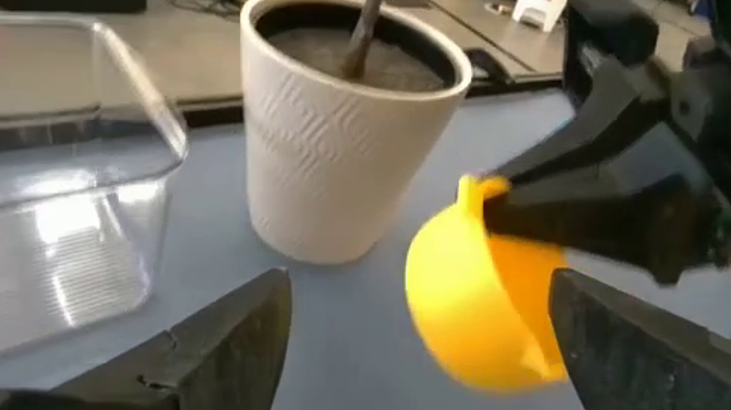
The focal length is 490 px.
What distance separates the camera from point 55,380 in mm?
228

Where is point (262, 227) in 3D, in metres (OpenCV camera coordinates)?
(-0.066, 0.014, 0.319)

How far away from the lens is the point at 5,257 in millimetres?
197

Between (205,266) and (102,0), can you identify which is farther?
(102,0)

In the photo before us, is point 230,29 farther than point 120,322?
Yes

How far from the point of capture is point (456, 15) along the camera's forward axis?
355.8cm

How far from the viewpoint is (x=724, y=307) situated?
1.297 ft

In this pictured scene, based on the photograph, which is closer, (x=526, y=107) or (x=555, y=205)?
(x=555, y=205)

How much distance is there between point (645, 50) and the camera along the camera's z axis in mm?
201

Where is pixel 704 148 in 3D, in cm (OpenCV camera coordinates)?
(10.9, -1.8, 15.5)

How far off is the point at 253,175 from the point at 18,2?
239.4 centimetres

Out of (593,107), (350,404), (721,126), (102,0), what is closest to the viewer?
(721,126)

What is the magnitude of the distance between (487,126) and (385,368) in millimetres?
334

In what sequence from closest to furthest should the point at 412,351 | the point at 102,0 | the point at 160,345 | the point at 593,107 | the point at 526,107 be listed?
the point at 160,345 → the point at 593,107 → the point at 412,351 → the point at 526,107 → the point at 102,0

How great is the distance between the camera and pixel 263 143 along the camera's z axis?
270 mm

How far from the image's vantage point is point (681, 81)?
166 mm

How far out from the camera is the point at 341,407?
252 mm

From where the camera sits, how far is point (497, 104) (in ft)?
1.917

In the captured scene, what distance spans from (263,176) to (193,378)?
0.232 meters

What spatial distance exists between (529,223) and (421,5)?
3.678 meters

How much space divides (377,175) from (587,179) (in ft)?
0.397

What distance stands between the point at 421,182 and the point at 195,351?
0.363 m

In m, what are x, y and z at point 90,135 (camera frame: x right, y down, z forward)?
(-0.194, -0.049, 0.351)
